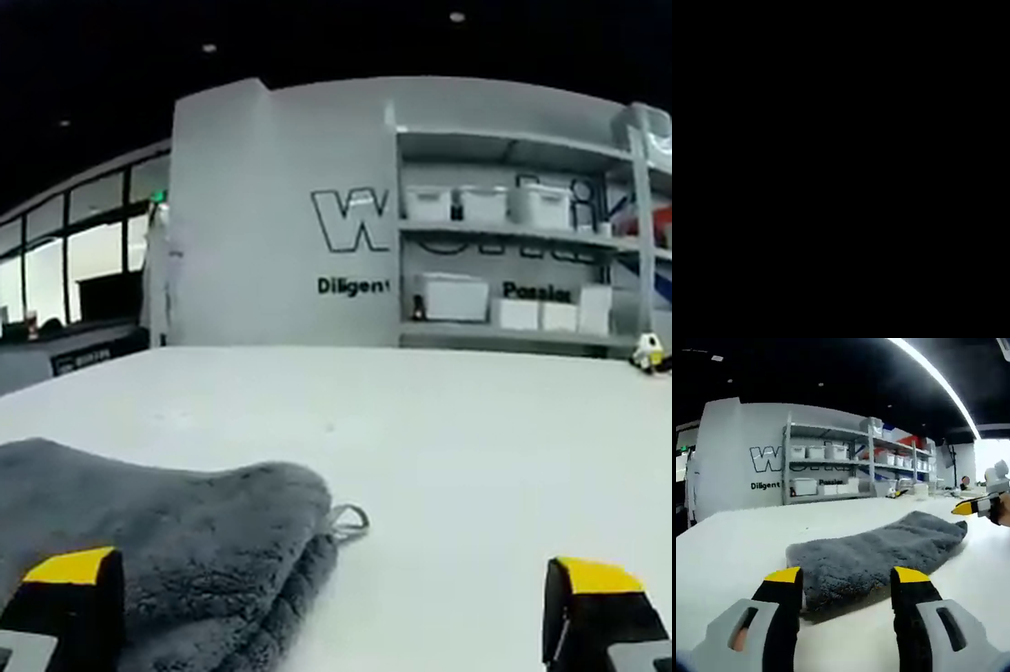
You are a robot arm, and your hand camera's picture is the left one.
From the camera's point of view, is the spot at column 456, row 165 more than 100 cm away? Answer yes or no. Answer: yes
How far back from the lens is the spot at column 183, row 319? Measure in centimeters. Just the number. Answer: 279.2
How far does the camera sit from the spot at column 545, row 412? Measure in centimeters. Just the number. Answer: 46.2
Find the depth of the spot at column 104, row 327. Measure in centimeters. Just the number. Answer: 227.0
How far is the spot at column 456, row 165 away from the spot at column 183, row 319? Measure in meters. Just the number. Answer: 2.293
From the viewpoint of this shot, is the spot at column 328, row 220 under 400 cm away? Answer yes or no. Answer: yes
